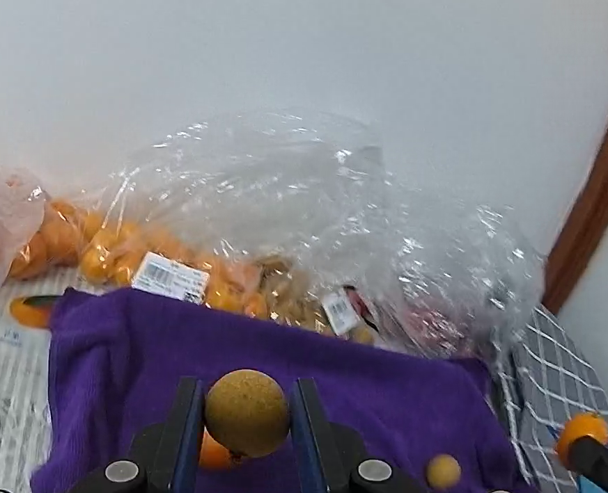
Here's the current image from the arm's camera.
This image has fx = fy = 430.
For my depth test, please say which of the spot at pixel (584,256) and the spot at pixel (488,416) is the farther object.
A: the spot at pixel (584,256)
B: the spot at pixel (488,416)
A
What's the distance from my viewpoint to the spot at pixel (482,350)?
A: 0.437 m
B: 0.251 m
C: 0.761 m
D: 0.144 m
A
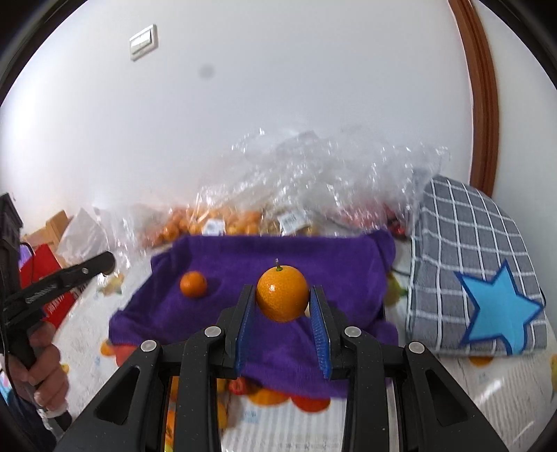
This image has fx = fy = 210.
For my depth test, please say which of the spot at pixel (258,85) and the spot at pixel (360,144) is the farther object.
A: the spot at pixel (360,144)
B: the spot at pixel (258,85)
B
What's the distance from my viewpoint to the spot at pixel (411,216)?
A: 0.279 m
B: 1.056 m
C: 0.543 m
D: 0.143 m
A
